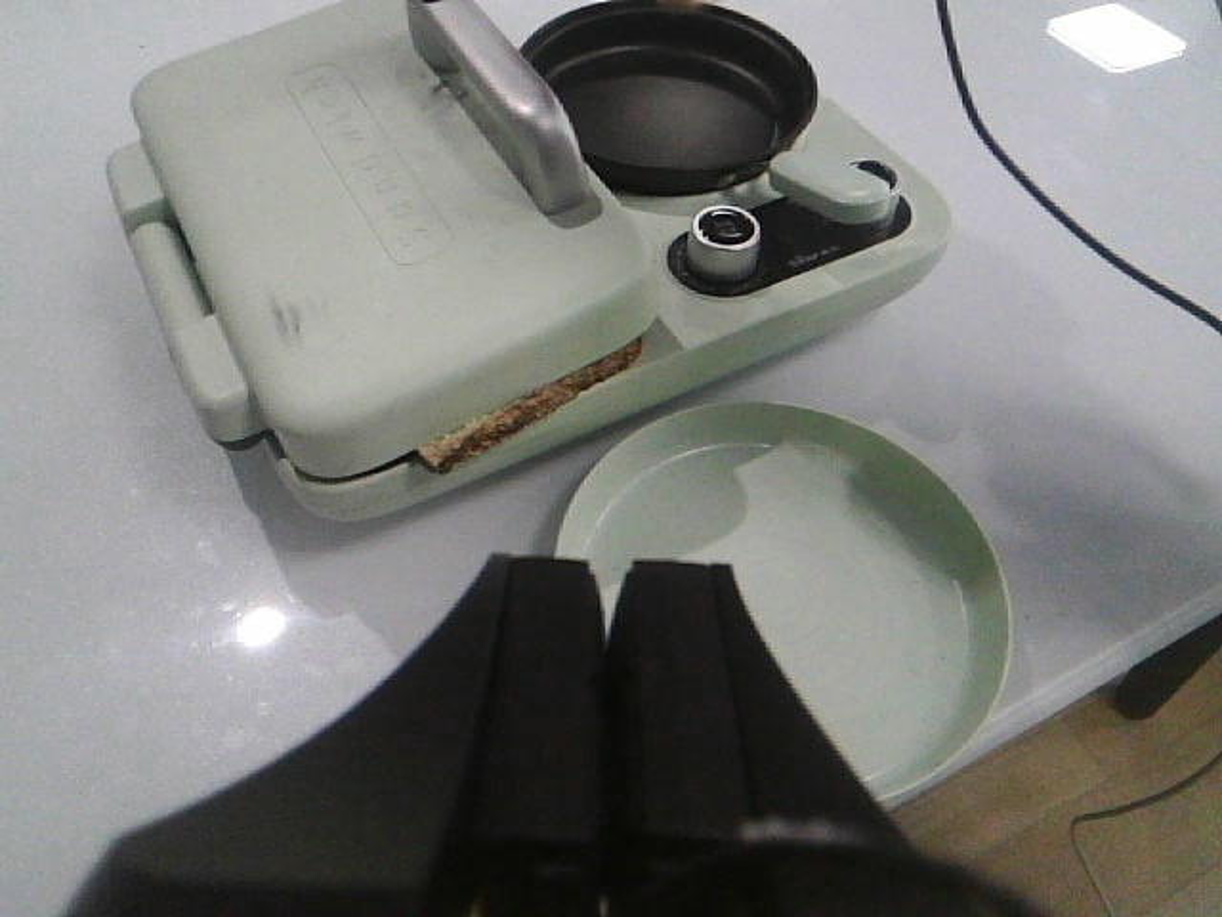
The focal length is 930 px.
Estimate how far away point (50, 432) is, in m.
0.447
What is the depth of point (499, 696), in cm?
8.6
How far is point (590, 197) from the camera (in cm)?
38.5
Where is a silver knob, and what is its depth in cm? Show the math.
Position in the image: (722, 239)
Edge pixels: (718, 282), (728, 204)
Size in the image = sqrt((728 - 718)**2 + (282 - 204)**2) = 79 px
Actual size ~ 3.7 cm
Distance from the camera = focal length * actual size / size in the image = 930 * 3.7 / 79 = 43.6 cm
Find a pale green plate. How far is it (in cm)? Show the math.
Position in the image: (867, 572)
Edge pixels: (628, 438), (995, 697)
Size in the image = sqrt((995 - 628)**2 + (697 - 438)**2) = 449 px
Actual size ~ 18.2 cm
Distance from the camera = focal length * actual size / size in the image = 930 * 18.2 / 449 = 37.7 cm
